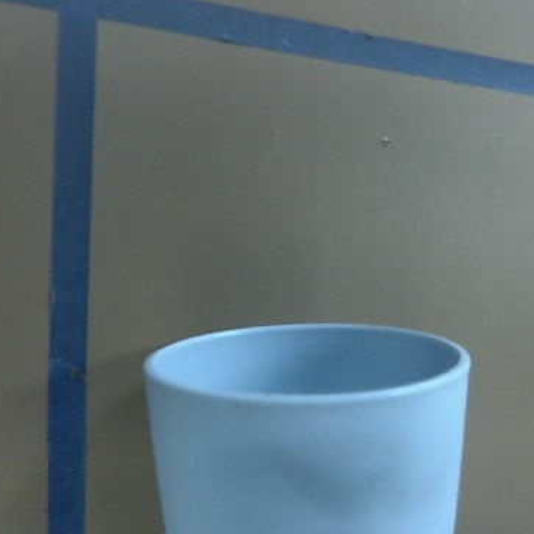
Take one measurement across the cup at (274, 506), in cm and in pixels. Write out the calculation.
Actual span ~ 7.3 cm
Edges: (163, 506), (455, 506)
Span in the image = 455 - 163 = 292 px
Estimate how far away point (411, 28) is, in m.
0.210
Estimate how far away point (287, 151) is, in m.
0.201
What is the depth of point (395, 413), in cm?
14.6
